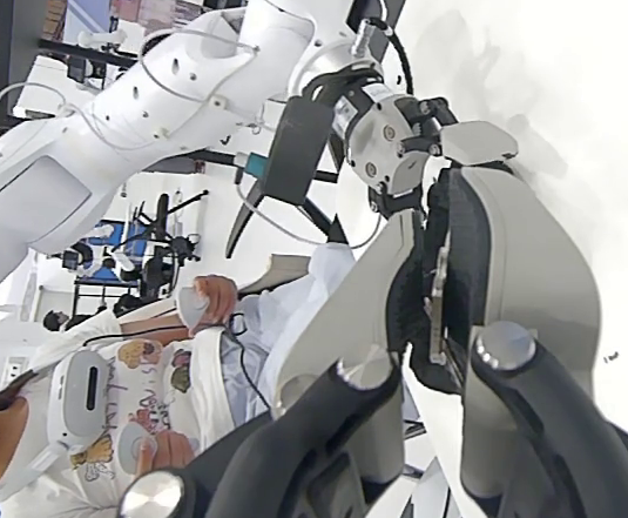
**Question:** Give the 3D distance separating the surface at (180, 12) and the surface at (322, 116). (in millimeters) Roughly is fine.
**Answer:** 940 mm

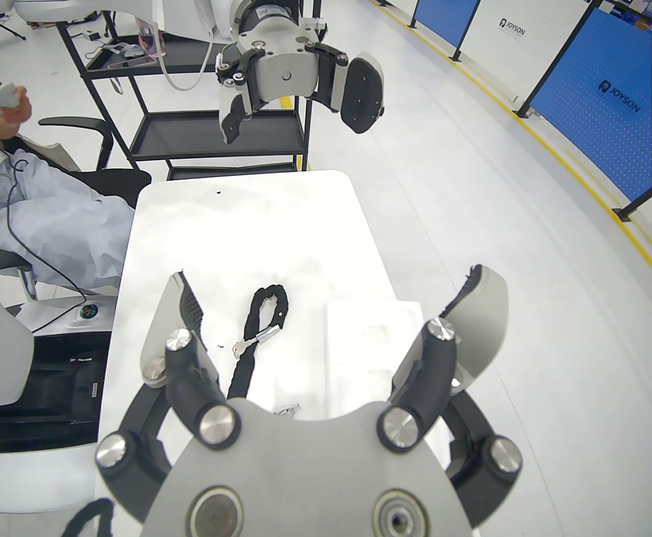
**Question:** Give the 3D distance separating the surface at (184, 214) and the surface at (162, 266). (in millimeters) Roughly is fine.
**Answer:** 147 mm

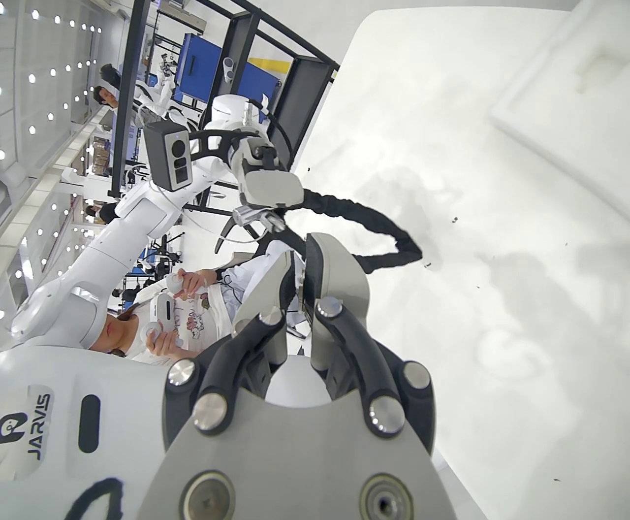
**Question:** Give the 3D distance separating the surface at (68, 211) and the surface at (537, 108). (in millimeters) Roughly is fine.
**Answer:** 7001 mm

